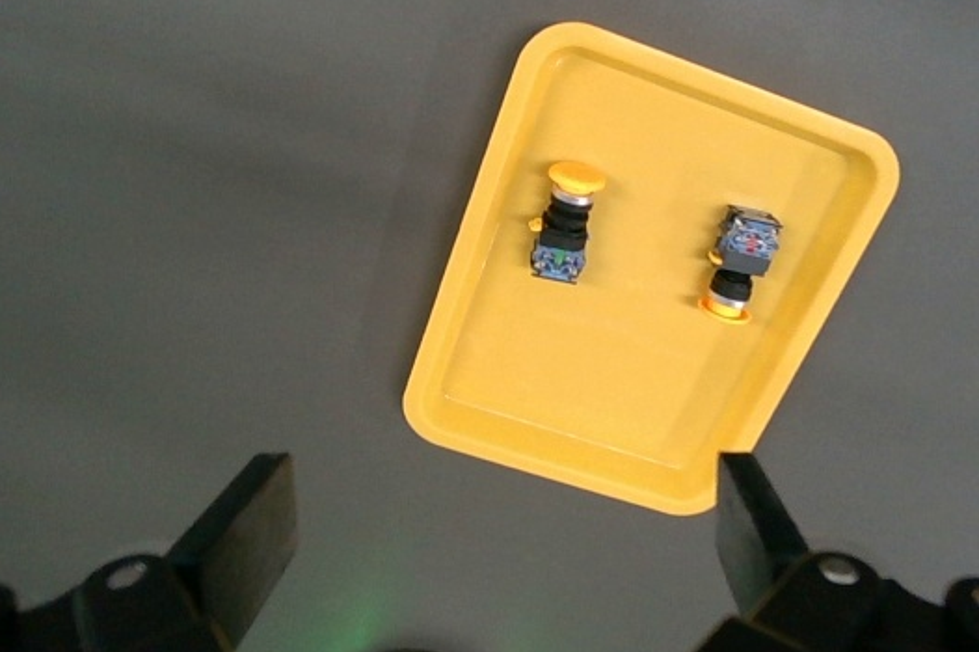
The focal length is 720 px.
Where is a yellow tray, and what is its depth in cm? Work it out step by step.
Pixel: (605, 388)
Edges: (464, 216), (813, 341)
Size in pixels = sqrt((813 - 464)^2 + (341 - 216)^2) = 371 px
Real size ≈ 26.5 cm
Depth = focal length * real size / size in pixels = 720 * 26.5 / 371 = 51.4 cm
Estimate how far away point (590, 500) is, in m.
0.61
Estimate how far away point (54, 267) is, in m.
0.54
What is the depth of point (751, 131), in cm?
49.1
